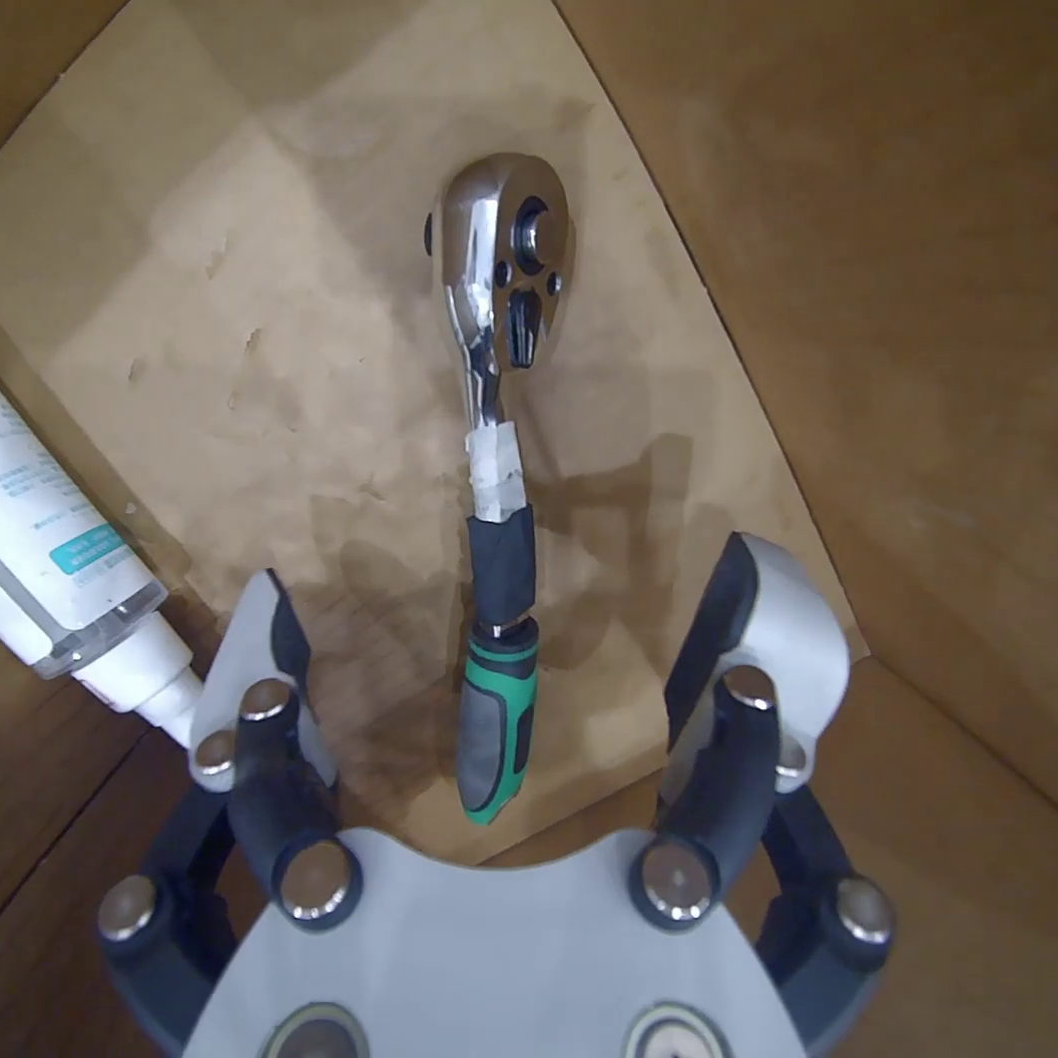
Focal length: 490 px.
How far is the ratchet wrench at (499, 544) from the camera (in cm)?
13.7
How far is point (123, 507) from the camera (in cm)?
14.7
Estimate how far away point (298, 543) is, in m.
0.156
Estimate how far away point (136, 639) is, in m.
0.138
